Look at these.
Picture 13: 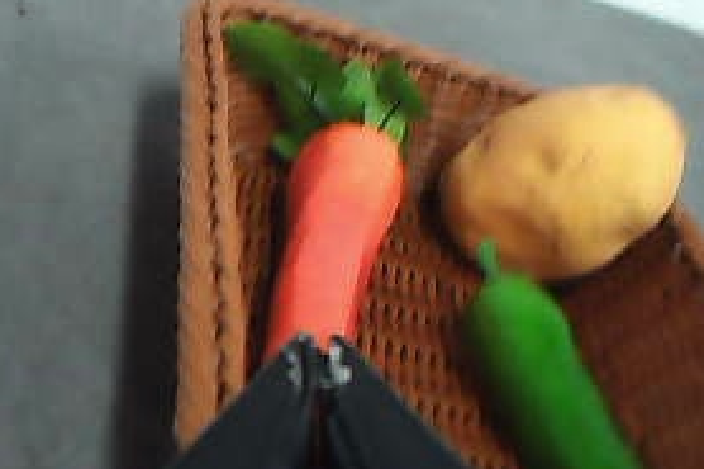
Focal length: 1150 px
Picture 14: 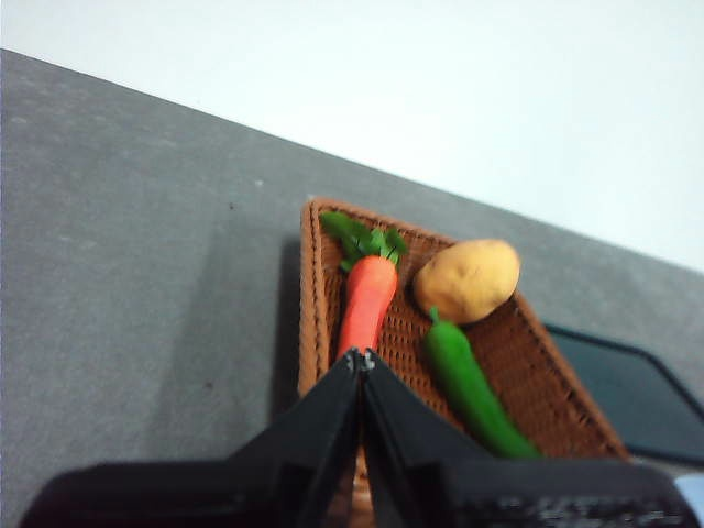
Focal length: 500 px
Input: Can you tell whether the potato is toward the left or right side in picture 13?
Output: right
